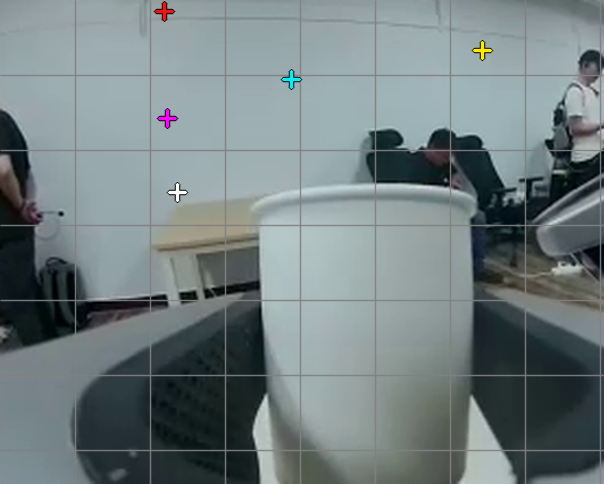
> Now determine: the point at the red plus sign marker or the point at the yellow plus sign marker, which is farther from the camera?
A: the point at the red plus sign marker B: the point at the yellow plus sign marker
B
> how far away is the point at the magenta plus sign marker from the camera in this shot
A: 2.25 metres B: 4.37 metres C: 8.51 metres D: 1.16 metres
A
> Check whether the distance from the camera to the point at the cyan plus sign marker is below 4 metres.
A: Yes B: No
A
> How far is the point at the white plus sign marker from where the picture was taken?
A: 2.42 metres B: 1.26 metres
A
